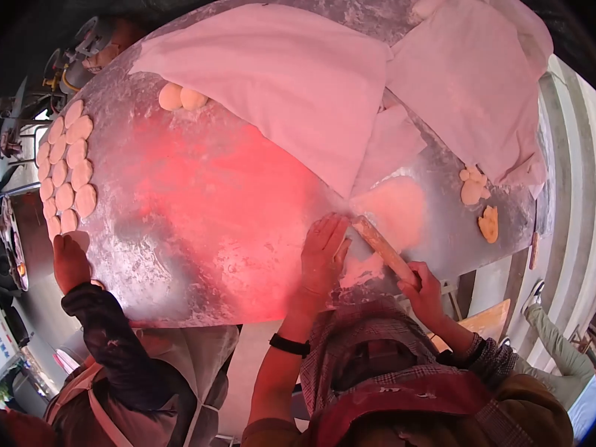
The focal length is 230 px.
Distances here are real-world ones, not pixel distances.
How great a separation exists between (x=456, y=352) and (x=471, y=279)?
43.43 inches

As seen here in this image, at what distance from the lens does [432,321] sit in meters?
0.320

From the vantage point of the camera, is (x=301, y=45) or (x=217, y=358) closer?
(x=301, y=45)

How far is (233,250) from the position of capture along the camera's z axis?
458mm

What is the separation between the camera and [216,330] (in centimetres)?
77.8

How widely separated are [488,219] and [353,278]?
35.8cm

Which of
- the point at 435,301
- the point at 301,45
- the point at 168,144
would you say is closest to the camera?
the point at 301,45

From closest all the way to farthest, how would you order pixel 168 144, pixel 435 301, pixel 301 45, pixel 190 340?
pixel 301 45
pixel 435 301
pixel 168 144
pixel 190 340

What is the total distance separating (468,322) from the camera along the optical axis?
2.455ft

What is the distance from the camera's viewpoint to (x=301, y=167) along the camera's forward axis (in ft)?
1.381

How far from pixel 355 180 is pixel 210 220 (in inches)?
11.78

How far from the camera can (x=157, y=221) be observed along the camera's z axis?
459mm

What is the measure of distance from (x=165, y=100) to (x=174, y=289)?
44.2 centimetres

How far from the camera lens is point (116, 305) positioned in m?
0.332

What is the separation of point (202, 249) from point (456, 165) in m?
0.580

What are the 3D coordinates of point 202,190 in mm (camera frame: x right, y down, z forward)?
(-197, -70, 438)

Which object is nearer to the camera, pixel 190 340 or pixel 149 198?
pixel 149 198

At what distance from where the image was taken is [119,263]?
0.489 metres

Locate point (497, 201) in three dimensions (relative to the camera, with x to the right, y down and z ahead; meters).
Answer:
(0.491, -0.063, 0.400)

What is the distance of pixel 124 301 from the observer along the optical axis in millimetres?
514

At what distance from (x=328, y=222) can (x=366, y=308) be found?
0.324 metres

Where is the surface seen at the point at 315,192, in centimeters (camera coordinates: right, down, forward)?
(3.2, -5.9, 42.6)
